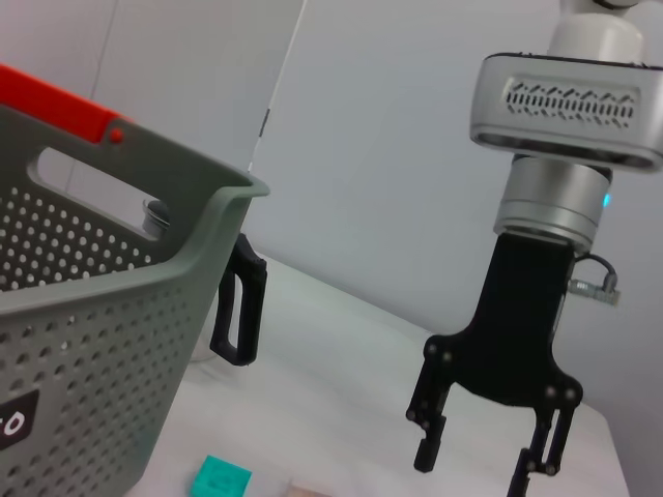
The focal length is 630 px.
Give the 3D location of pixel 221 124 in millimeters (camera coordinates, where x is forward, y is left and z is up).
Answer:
(812, 133, 164)

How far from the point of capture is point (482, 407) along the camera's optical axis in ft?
2.31

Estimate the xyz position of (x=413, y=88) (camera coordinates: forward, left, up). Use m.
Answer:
(0.865, -0.121, 0.224)

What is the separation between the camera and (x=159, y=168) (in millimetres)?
385

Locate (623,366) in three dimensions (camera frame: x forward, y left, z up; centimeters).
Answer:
(84.7, -39.6, -15.2)

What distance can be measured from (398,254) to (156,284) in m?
0.67

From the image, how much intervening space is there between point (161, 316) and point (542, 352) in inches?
8.70

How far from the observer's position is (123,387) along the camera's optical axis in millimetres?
292

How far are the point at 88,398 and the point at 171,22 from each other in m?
0.47

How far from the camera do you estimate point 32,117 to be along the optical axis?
412 millimetres

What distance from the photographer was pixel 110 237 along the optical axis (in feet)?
1.33

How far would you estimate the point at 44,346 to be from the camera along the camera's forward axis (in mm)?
224

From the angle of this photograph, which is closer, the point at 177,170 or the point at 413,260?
the point at 177,170

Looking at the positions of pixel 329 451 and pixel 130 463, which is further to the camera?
pixel 329 451

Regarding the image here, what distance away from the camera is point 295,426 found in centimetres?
51.3

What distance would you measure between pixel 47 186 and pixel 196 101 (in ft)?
1.12

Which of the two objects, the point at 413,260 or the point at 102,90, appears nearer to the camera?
the point at 102,90

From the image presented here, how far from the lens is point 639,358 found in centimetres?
83.9

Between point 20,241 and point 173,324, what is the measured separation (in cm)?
17.4

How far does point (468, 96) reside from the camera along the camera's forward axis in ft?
2.78

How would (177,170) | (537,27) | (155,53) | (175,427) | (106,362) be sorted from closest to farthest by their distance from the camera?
(106,362) < (177,170) < (175,427) < (155,53) < (537,27)

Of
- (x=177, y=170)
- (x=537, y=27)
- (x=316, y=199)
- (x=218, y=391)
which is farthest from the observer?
(x=316, y=199)

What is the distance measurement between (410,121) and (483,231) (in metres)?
0.18
